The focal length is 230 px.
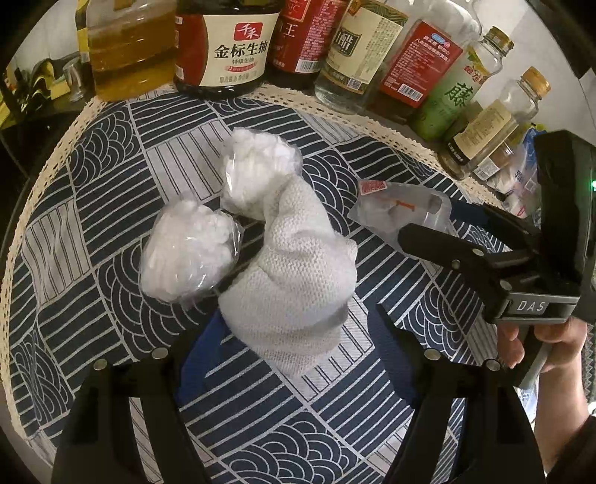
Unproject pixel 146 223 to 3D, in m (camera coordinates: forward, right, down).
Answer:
(0.132, -0.104, -0.017)

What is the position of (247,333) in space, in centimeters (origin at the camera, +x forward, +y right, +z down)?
(10.3, -2.5, 4.0)

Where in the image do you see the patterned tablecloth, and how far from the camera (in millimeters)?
(112, 186), 130 millimeters

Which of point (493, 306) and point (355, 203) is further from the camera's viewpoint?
point (355, 203)

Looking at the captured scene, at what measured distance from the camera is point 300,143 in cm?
18.8

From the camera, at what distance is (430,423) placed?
4.2cm

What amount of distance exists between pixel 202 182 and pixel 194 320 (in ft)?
0.313

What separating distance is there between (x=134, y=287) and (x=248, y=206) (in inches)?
3.55

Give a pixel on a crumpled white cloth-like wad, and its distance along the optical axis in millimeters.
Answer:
[298, 279], 94 millimeters

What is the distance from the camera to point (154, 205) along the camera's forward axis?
0.137 meters

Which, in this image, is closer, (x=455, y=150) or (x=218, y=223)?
(x=218, y=223)

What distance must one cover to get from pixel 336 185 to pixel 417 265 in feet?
0.320

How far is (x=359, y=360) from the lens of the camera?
5.53 inches

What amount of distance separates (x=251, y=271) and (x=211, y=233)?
0.095 feet

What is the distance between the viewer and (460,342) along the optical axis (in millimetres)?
168

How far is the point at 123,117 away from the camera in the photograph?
0.484 feet

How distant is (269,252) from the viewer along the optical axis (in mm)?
98

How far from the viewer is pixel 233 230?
115 mm

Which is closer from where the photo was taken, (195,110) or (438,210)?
(438,210)
